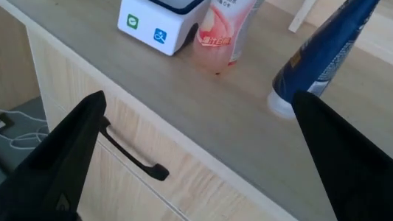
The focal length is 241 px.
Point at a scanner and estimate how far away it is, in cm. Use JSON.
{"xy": [161, 11], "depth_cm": 30.2}
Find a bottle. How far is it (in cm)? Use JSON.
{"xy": [231, 15], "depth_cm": 26.8}
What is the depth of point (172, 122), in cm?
27.1
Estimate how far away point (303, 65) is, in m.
0.254
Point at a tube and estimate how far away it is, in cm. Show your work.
Position in the image: (338, 45)
Edge pixels: (318, 29), (346, 55)
Apparent size = sqrt((346 - 318)^2 + (55 - 29)^2) = 38 px
Actual size: about 3.6 cm
Depth = focal length * actual size / apparent size = 241 * 3.6 / 38 = 22.8 cm
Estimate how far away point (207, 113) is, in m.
0.294
